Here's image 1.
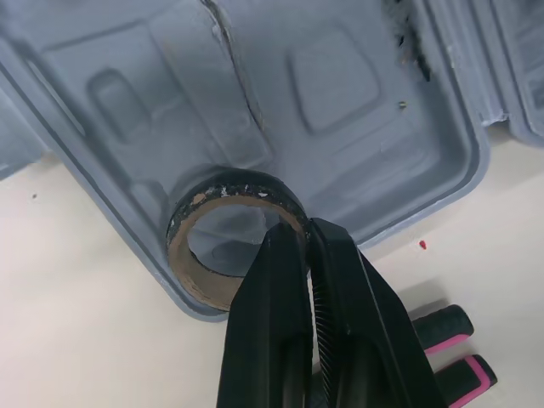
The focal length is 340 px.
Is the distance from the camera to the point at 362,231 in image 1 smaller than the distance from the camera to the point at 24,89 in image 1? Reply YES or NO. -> NO
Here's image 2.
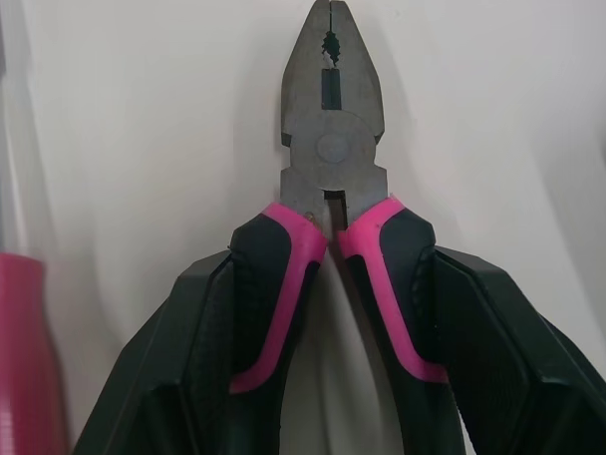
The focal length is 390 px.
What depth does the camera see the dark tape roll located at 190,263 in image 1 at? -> 10.4 cm
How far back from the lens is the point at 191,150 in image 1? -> 10.7 cm
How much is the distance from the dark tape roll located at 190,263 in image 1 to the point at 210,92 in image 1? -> 5.3 cm
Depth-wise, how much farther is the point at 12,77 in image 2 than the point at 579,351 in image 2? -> 4.8 cm
